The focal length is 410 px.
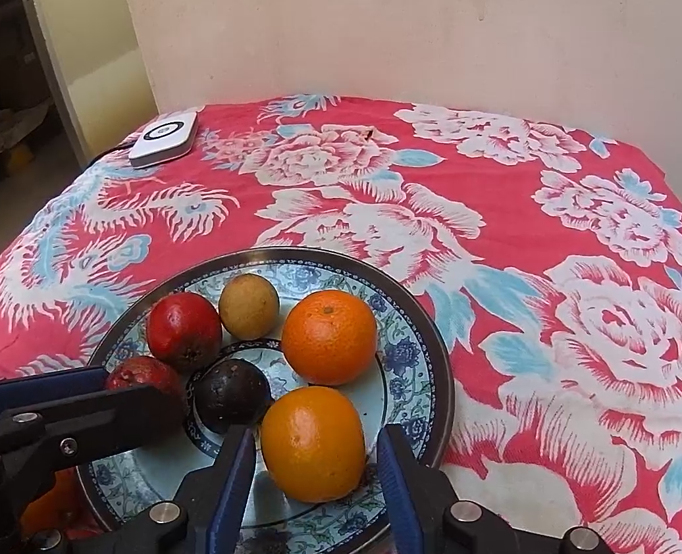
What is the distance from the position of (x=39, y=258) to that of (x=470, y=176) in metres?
0.323

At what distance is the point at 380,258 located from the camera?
210 millimetres

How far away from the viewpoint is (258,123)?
0.373 m

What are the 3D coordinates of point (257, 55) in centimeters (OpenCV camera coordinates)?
(-8.4, -24.0, 38.2)

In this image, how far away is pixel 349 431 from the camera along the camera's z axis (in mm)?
108

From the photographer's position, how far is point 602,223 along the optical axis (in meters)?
0.228

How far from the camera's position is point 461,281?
7.60 inches

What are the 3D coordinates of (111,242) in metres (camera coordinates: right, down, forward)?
(-0.156, -0.028, 0.247)

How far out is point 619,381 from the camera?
14.1cm

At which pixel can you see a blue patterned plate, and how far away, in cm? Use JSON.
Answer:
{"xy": [417, 344], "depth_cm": 15.3}

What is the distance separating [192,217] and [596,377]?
0.245m

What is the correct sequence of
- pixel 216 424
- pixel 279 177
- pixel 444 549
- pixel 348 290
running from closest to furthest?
pixel 444 549 < pixel 216 424 < pixel 348 290 < pixel 279 177

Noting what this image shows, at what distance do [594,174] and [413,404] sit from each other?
269 millimetres

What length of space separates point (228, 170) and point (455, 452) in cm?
25.8

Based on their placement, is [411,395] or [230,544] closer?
[230,544]

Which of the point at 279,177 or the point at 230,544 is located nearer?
the point at 230,544

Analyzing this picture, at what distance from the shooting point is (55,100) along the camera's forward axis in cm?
111.2

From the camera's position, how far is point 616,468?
0.373 ft
